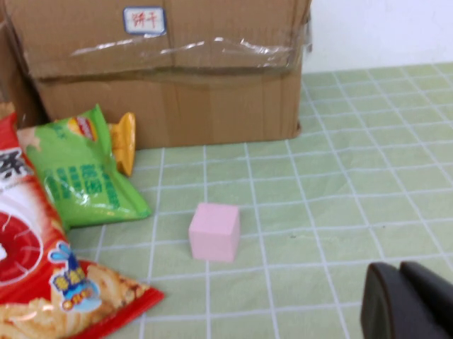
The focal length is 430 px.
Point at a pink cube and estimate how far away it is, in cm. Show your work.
Location: (214, 230)
Edges: (211, 260), (216, 204)
Apparent size = √((216 - 211)² + (260 - 204)²) = 56 px
Physical size ≈ 4.8 cm
Distance from the camera = focal length · physical size / apparent size = 430 · 4.8 / 56 = 36.9 cm
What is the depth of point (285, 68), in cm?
45.2
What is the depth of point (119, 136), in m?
0.47
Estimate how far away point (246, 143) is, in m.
0.52
